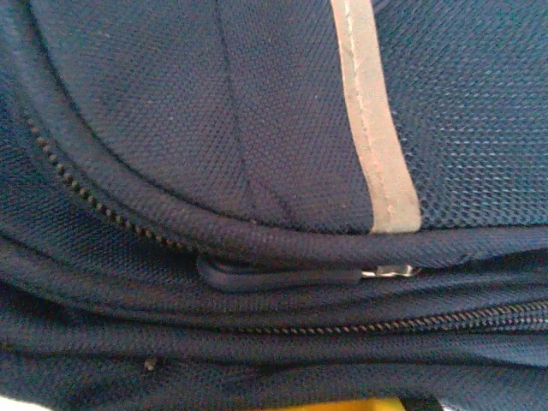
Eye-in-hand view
[request] Find the distance between the surface at x=487, y=279 and the surface at x=83, y=354. In inches, please. Roughly is fine. Answer in JSON.
[reply] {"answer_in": 4}
[request] Please estimate how far the surface at x=493, y=318 lies from the surface at x=452, y=140. In inches, please. Roughly is fine. Answer in JSON.
[reply] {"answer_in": 2}
[request] Please determine how far apart the surface at x=473, y=148 and the surface at x=449, y=251 are. In inches, please. Roughly is fine. Answer in JSON.
[reply] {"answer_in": 1}
[request] What's the distance to the surface at x=83, y=354 from the camera position in inches? Roughly is fine. Answer in JSON.
[reply] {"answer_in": 4}
